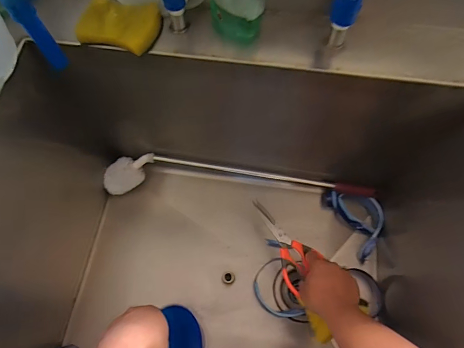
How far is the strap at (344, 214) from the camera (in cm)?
70.9
